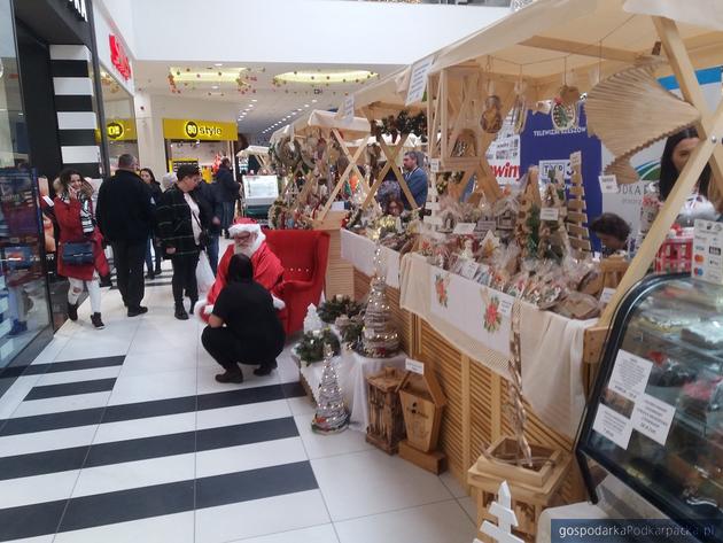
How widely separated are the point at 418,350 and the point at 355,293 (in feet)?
5.66

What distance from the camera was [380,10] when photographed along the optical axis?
10.6m

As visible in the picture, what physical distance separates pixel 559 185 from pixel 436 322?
2.71 ft

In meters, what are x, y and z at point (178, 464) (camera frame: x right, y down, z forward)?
(-0.97, 1.02, 2.95)

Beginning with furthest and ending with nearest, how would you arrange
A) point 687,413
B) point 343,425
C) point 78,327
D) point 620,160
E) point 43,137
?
1. point 43,137
2. point 78,327
3. point 343,425
4. point 620,160
5. point 687,413

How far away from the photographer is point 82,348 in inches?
193

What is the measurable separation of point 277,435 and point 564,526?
2.10 metres

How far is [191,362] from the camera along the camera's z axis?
449 cm

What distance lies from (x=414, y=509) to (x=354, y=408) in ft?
2.92

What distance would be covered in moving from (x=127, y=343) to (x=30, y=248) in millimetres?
1131

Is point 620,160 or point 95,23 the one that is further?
point 95,23

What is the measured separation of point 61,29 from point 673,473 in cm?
681

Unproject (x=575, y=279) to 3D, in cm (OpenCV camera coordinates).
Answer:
(76, 3, 198)

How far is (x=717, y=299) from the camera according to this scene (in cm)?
138

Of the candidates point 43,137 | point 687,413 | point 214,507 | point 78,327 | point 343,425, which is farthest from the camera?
point 43,137

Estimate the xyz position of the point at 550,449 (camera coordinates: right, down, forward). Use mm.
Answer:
(609, 574, 1796)

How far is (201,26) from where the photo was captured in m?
9.70

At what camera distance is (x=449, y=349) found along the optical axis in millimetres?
2748

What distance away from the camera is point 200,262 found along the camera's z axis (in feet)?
20.0

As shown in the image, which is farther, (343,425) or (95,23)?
(95,23)

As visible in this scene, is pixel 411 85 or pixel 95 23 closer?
pixel 411 85

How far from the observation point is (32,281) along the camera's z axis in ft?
15.1

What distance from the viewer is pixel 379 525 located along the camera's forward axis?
2.37 meters
